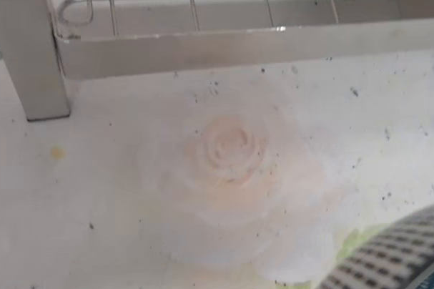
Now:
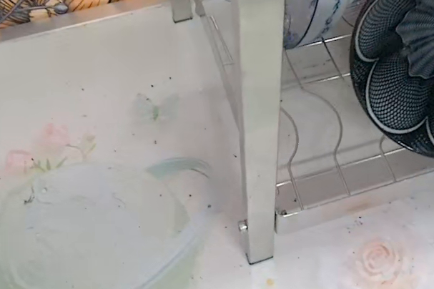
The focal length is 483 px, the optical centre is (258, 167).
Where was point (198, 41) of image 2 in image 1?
out of view
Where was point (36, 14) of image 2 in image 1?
out of view
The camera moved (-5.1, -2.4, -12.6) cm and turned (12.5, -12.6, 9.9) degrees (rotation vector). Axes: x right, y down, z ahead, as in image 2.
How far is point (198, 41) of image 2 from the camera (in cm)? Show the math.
In image 1: out of view, so can't triangulate
Depth by eye ≈ 50.0 cm
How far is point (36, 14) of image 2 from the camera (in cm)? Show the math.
In image 1: out of view, so can't triangulate
Depth by eye ≈ 53.7 cm
